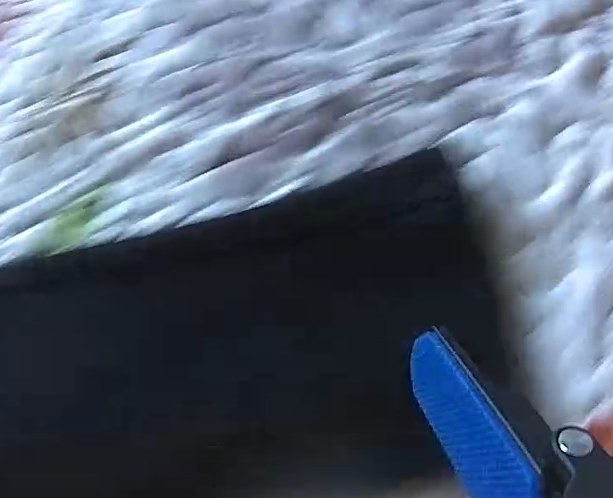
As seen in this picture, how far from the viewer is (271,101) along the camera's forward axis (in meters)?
0.212

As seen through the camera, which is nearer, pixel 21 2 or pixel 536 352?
pixel 536 352

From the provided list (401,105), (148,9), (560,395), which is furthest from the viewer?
(148,9)

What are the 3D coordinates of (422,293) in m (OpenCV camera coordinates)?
(0.042, 0.017, 0.186)

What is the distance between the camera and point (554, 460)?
0.074 metres

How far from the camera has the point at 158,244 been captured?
213 millimetres

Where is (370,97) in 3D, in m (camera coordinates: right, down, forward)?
(0.027, -0.059, 0.202)

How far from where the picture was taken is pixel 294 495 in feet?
0.608

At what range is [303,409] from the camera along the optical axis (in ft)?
0.619

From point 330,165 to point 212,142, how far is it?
0.172 feet

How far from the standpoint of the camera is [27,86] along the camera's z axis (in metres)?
0.248

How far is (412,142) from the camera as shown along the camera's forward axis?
19.6 cm

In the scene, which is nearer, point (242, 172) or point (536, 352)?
point (536, 352)

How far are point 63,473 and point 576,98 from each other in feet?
0.885

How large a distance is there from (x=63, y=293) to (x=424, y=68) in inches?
7.35

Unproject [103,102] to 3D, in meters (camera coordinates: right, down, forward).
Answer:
(-0.097, -0.071, 0.232)

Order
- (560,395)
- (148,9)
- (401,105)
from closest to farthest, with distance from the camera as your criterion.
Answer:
(560,395)
(401,105)
(148,9)

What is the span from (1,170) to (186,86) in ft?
0.384

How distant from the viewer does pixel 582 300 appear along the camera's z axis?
0.560 ft

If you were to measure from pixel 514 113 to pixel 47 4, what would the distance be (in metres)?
0.259

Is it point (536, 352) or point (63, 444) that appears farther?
point (63, 444)

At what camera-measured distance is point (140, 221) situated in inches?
8.59
